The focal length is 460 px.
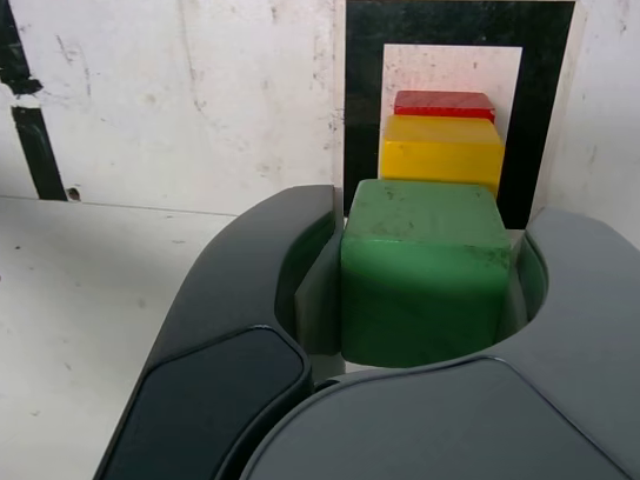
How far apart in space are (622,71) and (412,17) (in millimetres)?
95

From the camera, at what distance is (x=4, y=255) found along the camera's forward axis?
12.18 inches

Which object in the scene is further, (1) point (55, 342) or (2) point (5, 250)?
(1) point (55, 342)

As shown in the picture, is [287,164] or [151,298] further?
[151,298]

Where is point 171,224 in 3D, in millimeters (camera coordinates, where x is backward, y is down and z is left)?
(-276, -9, 89)

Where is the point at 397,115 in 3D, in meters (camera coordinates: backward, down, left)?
(-0.183, -0.049, -0.031)

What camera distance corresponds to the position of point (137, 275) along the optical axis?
0.977 ft

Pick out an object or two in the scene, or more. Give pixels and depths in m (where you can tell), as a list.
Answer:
- red cube (444,104): 0.187 m
- yellow cube (441,151): 0.150 m
- green cube (425,266)

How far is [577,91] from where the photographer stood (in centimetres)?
20.5

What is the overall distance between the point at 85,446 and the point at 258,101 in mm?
337

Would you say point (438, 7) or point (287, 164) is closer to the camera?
point (438, 7)

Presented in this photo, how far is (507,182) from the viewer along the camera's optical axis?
230mm

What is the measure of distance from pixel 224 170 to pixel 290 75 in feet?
0.207

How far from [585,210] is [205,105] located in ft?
0.659

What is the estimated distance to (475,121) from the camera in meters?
0.171

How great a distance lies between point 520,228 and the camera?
0.783 ft

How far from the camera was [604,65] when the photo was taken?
199 millimetres

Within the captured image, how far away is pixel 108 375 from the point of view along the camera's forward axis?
13.58 inches
